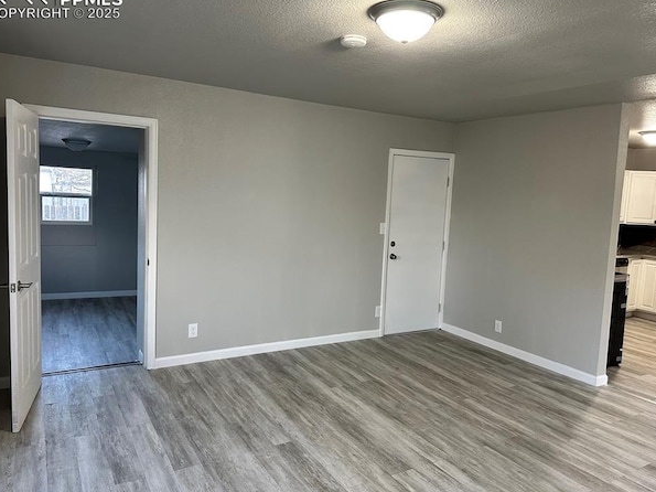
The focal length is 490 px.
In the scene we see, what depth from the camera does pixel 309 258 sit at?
189 inches

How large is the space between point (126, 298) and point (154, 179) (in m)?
4.03

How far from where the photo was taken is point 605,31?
233 centimetres

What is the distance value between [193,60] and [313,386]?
259 cm

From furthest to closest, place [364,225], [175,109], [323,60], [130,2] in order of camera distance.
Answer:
[364,225] → [175,109] → [323,60] → [130,2]

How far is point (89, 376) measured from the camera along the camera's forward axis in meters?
3.93

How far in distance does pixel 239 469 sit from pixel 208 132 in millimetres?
2679

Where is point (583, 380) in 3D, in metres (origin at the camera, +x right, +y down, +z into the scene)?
(2.24, 1.17, 4.21)

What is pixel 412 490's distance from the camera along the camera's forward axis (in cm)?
258

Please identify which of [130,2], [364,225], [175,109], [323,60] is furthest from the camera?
[364,225]

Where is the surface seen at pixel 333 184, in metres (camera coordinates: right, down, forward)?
(0.06, -0.61, 4.86)

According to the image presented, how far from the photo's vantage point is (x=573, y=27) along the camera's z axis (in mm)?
2292

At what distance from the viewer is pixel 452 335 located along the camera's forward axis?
5.50 metres

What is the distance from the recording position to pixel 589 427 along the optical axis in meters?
3.37

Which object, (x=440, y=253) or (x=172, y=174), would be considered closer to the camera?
(x=172, y=174)

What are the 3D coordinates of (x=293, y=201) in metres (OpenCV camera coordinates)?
(-0.32, -0.43, 4.64)

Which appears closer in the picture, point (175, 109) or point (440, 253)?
point (175, 109)

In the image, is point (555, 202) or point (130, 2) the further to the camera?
point (555, 202)

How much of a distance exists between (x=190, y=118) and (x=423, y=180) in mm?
2633

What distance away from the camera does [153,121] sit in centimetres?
391

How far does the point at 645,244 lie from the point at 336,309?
5170 millimetres

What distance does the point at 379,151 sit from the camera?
5.08 metres

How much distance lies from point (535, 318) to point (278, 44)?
11.3 ft
